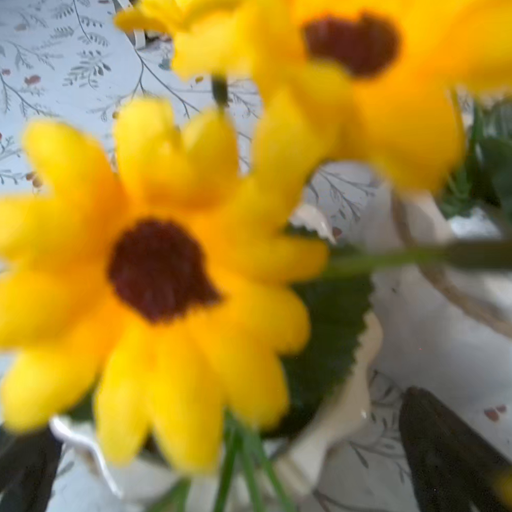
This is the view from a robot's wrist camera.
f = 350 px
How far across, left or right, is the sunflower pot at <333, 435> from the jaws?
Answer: right by 20 millimetres
